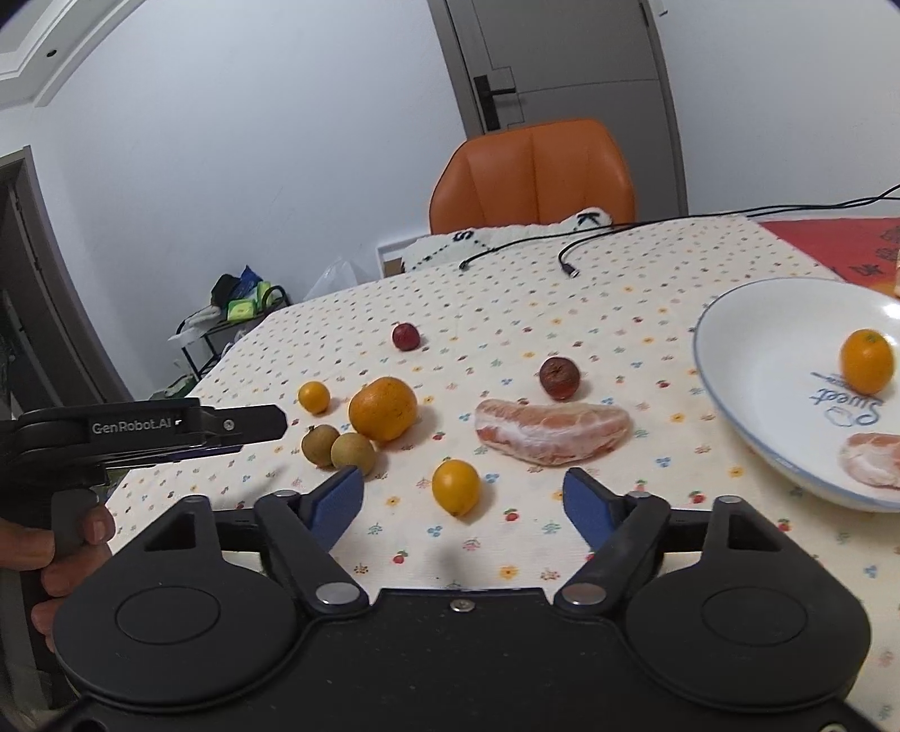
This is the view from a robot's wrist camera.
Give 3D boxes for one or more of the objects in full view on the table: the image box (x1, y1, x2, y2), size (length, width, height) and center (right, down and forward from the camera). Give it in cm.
- orange tangerine: [431, 459, 481, 517], [2.2, 2.0, 2.0], [0.4, 6.2, 20.0] cm

